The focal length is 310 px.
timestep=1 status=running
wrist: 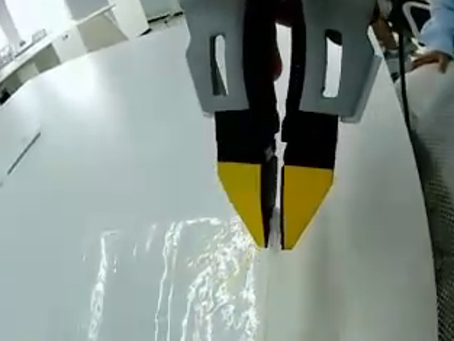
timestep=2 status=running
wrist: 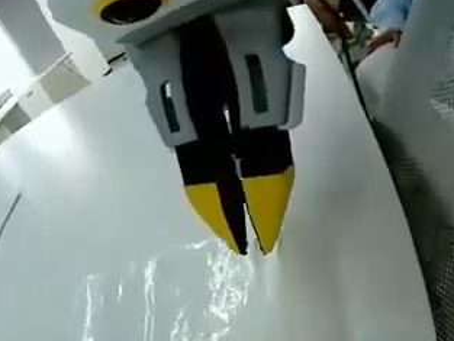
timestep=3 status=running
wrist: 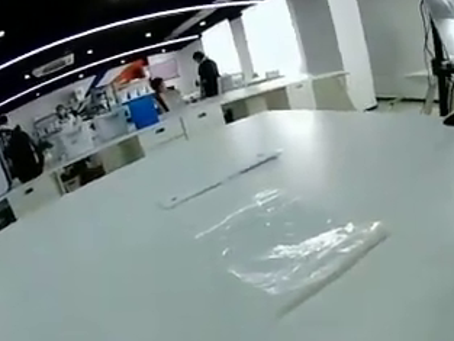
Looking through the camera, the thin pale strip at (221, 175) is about 67.0 cm away.
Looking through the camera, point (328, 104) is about 387.9 cm away.
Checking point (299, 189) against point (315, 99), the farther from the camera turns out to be point (315, 99).
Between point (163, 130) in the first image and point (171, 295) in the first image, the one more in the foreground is point (171, 295) in the first image.
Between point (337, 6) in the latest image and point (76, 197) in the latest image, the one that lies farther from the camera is point (337, 6) in the latest image.
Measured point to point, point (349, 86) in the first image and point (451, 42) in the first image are 86.3 cm apart.
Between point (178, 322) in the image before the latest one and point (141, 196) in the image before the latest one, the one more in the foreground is point (178, 322) in the image before the latest one.
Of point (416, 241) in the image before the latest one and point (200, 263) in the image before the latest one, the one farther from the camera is point (200, 263) in the image before the latest one.
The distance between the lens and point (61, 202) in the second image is 38.5 cm.
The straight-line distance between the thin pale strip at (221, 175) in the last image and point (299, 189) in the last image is 21.8 cm.
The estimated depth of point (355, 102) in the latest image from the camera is 426.7 cm.
